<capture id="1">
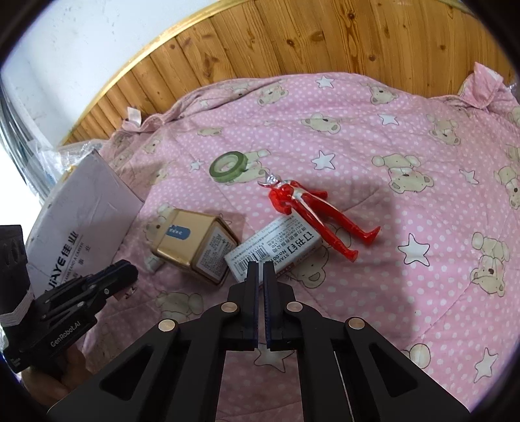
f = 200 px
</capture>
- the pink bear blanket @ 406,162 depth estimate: 16.1 centimeters
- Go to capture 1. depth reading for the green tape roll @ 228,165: 24.2 centimeters
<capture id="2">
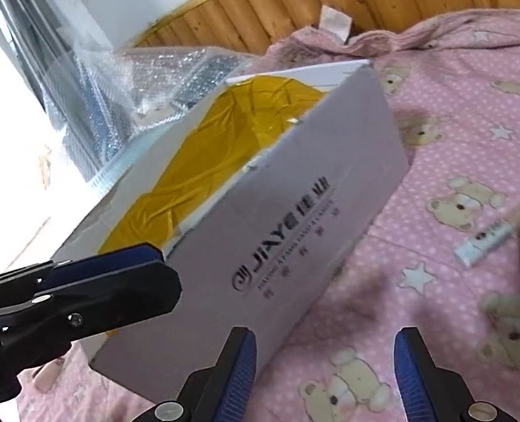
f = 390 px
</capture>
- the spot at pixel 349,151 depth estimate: 29.9 centimeters
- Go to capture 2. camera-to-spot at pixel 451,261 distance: 26.1 centimeters
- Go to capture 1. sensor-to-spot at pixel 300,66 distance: 27.7 centimeters
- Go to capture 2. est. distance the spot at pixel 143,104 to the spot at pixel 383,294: 91.3 centimeters
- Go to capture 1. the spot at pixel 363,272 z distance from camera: 12.6 centimeters
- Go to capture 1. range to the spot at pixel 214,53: 29.1 centimeters
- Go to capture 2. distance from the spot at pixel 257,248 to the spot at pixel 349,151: 10.9 centimeters
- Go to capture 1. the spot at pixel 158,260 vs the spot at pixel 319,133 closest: the spot at pixel 158,260
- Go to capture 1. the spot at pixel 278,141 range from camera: 24.2 centimeters
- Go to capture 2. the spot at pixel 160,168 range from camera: 44.1 centimeters
